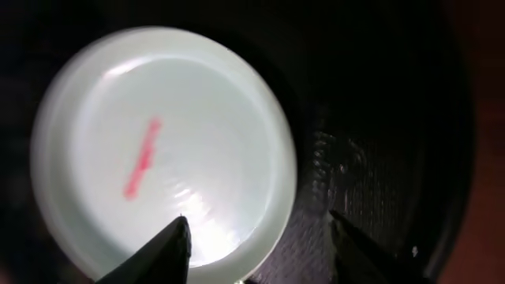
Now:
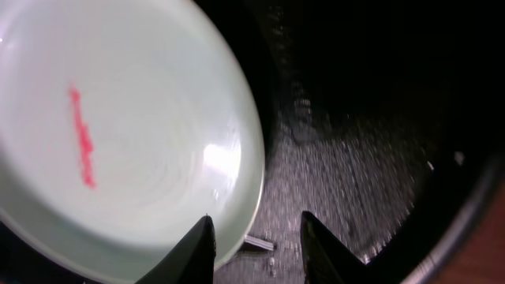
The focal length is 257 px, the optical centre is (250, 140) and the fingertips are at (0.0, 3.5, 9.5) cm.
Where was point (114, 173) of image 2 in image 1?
[155, 192]
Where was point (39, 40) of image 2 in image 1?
[148, 81]
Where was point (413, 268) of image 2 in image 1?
out of view
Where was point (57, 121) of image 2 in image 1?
[129, 138]
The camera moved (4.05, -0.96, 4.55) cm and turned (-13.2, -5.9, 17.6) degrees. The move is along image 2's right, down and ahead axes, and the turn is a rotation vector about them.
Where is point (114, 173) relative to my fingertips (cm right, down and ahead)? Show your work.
Same point in image 1: (155, 192)
Lens distortion: small
Without the rotation = (155, 192) rotated by (13.2, 5.9, -17.6) degrees = (196, 153)
Disparity in x = 196 - 114 = 82 px
Pixels from centre = 196 - 250 = -54 px
Depth = (focal length * move right - pixels from centre * move ahead) / disparity = (257 * 4.05 - (-54) * 4.55) / 82 = (1040.85 - (-245.7)) / 82 = 1286.55 / 82 = 15.7 cm
Right of the camera = (x - centre x) * depth / focal length = (114 - 250) * 15.7 / 257 = -8.3 cm
Down from the camera = (y - centre y) * depth / focal length = (173 - 140) * 15.7 / 257 = 2.0 cm
Offset = (right, down, depth) - fingertips = (-8.3, 2.0, 15.7) - (0.0, 3.5, 9.5) = (-8.3, -1.5, 6.2) cm
Between the fingers? no
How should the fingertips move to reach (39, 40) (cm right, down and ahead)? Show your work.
Same point in image 1: (148, 81)
Lens distortion: small
Without the rotation = (148, 81) rotated by (13.2, 5.9, -17.6) degrees = (149, 51)
Disparity in x = 149 - 39 = 110 px
Pixels from centre = 149 - 250 = -101 px
Depth = (focal length * move right - pixels from centre * move ahead) / disparity = (257 * 4.05 - (-101) * 4.55) / 110 = (1040.85 - (-459.55)) / 110 = 1500.4 / 110 = 13.6 cm
Right of the camera ~ -11.3 cm
Down from the camera ~ -5.4 cm
Offset = (right, down, depth) - fingertips = (-11.3, -5.4, 13.6) - (0.0, 3.5, 9.5) = (-11.3, -8.9, 4.1) cm
Between the fingers? no
